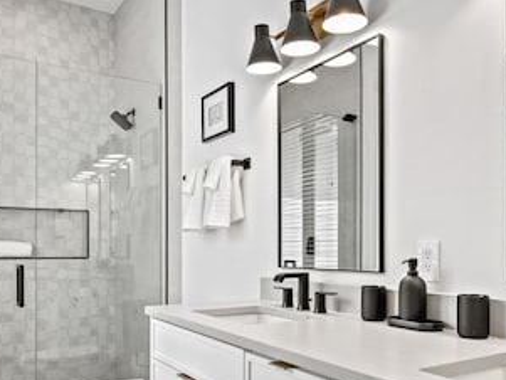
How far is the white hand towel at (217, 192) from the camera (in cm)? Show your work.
Endpoints: (217, 158), (217, 228)
Actual size ≈ 34.7 cm
Size in the image = 228 − 158 = 70 px
Focal length ≈ 520 px
Depth = focal length × actual size ÷ size in the image = 520 × 34.7 ÷ 70 = 257.8 cm
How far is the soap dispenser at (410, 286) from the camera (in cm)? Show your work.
Endpoints: (412, 258), (412, 322)
Actual size ≈ 18.7 cm
Size in the image = 322 − 258 = 64 px
Depth = focal length × actual size ÷ size in the image = 520 × 18.7 ÷ 64 = 151.9 cm
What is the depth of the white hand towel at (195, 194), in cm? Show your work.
Endpoints: (194, 167), (191, 230)
Actual size ≈ 34.1 cm
Size in the image = √((194 − 191)² + (230 − 167)²) = 63 px
Depth = focal length × actual size ÷ size in the image = 520 × 34.1 ÷ 63 = 281.5 cm
